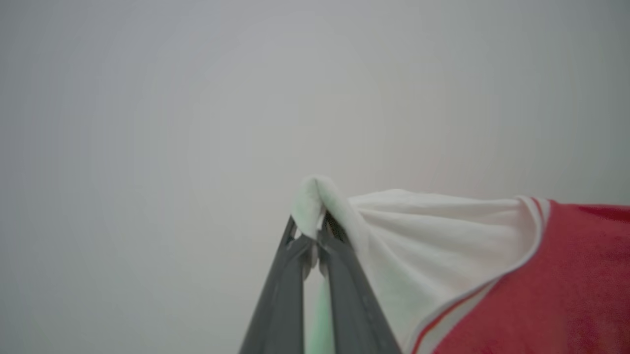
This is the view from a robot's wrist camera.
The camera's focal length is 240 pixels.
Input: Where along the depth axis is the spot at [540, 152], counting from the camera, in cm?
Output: Approx. 28.0 cm
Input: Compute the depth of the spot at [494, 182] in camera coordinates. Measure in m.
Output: Approx. 0.287 m
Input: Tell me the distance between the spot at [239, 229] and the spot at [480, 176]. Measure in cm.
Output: Approx. 30.6 cm
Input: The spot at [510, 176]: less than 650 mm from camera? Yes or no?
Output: Yes
